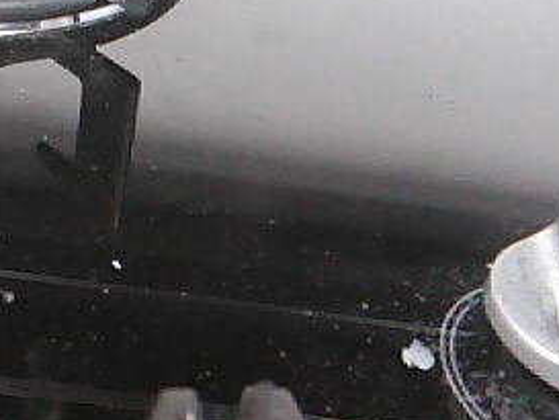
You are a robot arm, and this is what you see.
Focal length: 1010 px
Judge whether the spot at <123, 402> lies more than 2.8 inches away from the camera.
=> Yes.
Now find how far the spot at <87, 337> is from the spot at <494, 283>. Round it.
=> 3 inches.
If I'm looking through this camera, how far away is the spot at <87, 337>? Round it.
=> 7 inches.
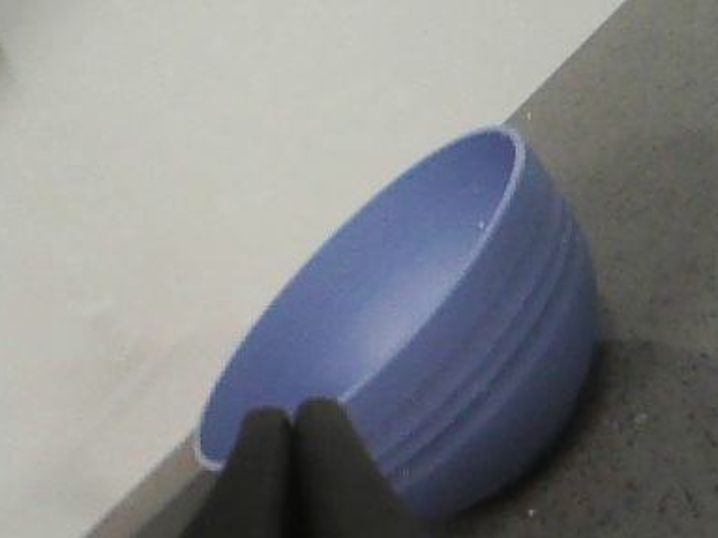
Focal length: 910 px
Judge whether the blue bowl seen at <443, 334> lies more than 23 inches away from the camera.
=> No.
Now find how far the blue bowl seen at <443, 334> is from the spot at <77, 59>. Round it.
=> 16 inches.
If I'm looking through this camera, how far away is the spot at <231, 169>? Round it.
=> 23 inches.
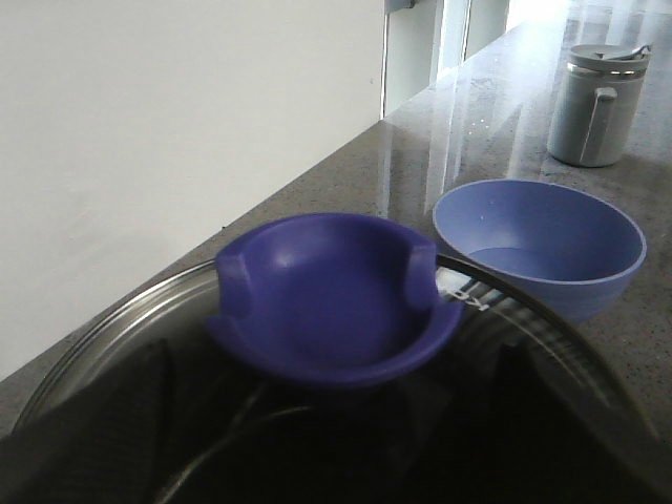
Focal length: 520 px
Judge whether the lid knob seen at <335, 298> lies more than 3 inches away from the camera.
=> Yes.
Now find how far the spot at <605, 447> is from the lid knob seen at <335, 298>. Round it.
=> 3 inches.
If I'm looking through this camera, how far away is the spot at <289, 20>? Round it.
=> 20 inches.
